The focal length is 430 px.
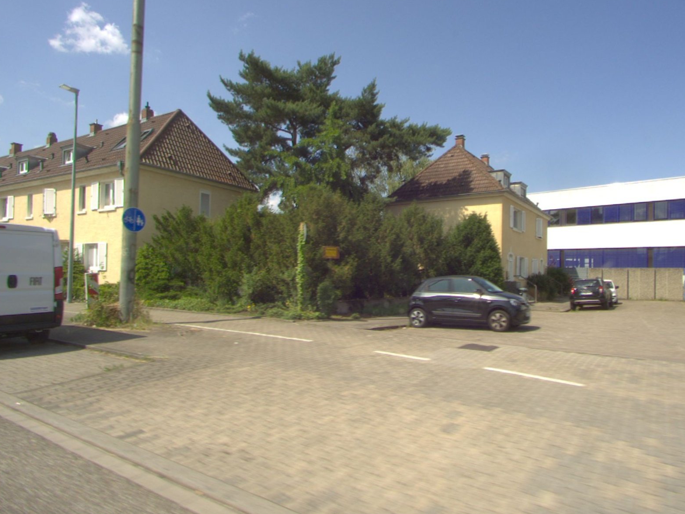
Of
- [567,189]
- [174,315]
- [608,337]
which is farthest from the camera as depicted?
[567,189]

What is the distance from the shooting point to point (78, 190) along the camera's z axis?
23453 millimetres

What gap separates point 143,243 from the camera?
20.9m

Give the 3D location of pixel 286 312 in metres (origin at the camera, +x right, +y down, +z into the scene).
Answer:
(-1.57, 1.50, 12.29)

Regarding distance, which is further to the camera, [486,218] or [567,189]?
[567,189]

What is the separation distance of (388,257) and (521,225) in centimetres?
1482

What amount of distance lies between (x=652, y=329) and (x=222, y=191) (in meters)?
21.1

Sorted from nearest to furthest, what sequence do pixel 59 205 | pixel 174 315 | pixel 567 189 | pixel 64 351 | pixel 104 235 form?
pixel 64 351, pixel 174 315, pixel 104 235, pixel 59 205, pixel 567 189

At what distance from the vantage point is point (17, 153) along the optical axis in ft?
118

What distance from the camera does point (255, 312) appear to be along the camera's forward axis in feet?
43.7

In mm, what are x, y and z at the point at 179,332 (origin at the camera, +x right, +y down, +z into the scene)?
(-3466, 1551, 9415)

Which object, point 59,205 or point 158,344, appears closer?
point 158,344

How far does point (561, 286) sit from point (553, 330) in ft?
77.9

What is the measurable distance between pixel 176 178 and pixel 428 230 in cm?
1291

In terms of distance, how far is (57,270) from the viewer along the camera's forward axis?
8502 millimetres

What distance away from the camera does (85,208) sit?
76.7 ft

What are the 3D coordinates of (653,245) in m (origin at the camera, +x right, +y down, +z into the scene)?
(27.40, -1.00, 36.01)

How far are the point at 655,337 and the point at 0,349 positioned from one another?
1421 cm

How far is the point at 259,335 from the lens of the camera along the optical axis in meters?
9.19

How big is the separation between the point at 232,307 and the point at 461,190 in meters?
17.5

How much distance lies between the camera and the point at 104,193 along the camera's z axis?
2237 cm

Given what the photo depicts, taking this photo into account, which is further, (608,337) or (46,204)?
(46,204)

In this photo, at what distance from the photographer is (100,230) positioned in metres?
22.2
